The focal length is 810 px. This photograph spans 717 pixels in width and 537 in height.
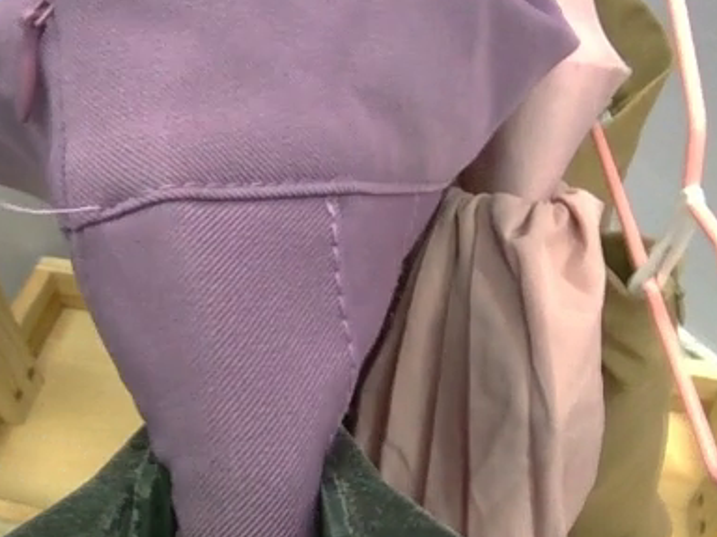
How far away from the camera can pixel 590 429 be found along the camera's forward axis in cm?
19.2

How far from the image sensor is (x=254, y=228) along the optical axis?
0.115 meters

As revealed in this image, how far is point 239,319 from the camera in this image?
11.3 cm

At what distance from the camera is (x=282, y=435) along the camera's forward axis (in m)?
0.113

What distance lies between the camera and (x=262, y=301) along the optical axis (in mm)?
115

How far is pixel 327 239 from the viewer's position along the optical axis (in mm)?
121

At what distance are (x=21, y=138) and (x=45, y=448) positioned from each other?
527 millimetres

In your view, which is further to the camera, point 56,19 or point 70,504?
point 56,19

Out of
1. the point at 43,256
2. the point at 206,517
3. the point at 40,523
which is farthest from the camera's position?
the point at 43,256

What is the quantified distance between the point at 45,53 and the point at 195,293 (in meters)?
0.044

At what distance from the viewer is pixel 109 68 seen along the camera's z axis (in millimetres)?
114

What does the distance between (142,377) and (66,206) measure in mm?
27

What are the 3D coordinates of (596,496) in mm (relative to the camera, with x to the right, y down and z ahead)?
(93, 90, 323)

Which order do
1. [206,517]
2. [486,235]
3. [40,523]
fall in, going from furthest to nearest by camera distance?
[486,235] → [206,517] → [40,523]

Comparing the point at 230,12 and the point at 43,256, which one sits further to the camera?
the point at 43,256

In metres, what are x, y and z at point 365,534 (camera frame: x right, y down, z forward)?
(0.001, 0.029, 0.087)

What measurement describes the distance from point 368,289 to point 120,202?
40 millimetres

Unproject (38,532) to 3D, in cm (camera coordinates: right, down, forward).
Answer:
(-3.6, 2.9, 8.5)

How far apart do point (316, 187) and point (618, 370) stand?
17.6 cm

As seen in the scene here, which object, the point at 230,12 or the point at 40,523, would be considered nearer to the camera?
the point at 40,523

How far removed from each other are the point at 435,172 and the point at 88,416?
1.790ft

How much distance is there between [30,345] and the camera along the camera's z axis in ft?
2.104

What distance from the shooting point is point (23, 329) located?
2.073 ft
